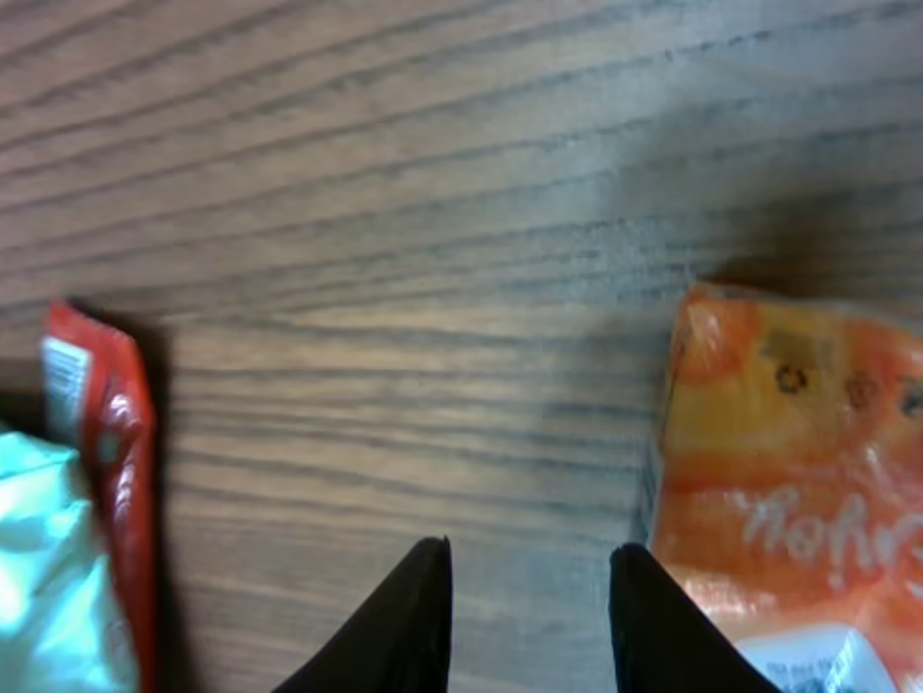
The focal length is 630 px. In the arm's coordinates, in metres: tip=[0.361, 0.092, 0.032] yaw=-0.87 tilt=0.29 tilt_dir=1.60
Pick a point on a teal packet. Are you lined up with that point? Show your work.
Teal packet: at (27, 626)
Spot straight below the gripper: (577, 470)
Error right in the image ≈ -0.114 m
Error up in the image ≈ -0.036 m
Image right, in the arm's axes = (cos(yaw), sin(yaw)) = (cos(-0.87), sin(-0.87)) = (0.645, -0.764)
Image up, in the arm's axes = (-sin(yaw), cos(yaw)) = (0.764, 0.645)
Move = error right × image right + error up × image up = -0.114 × (0.645, -0.764) + (-0.036) × (0.764, 0.645) = (-0.101, 0.064) m
Goal = tip + move = (0.361, 0.092) + (-0.101, 0.064) = (0.260, 0.156) m
Length of the move = √((-0.101)² + 0.064²) = 0.120 m
Lined up (within 0.02 m)? 0.120 ≥ 0.02, so no
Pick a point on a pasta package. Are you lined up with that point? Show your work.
Pasta package: at (775, 489)
Spot straight below the gripper: (577, 470)
Error right in the image ≈ 0.036 m
Error up in the image ≈ 0.012 m (as if seen from straight overhead; perspective puts the point's pixel below the landing spot)
Image right, in the arm's axes = (cos(yaw), sin(yaw)) = (cos(-0.87), sin(-0.87)) = (0.645, -0.764)
Image up, in the arm's axes = (-sin(yaw), cos(yaw)) = (0.764, 0.645)
Move = error right × image right + error up × image up = 0.036 × (0.645, -0.764) + 0.012 × (0.764, 0.645) = (0.032, -0.020) m
Goal = tip + move = (0.361, 0.092) + (0.032, -0.020) = (0.393, 0.072) m
Length of the move = √(0.032² + (-0.020)²) = 0.038 m
Lined up (within 0.02 m)? 0.038 ≥ 0.02, so no
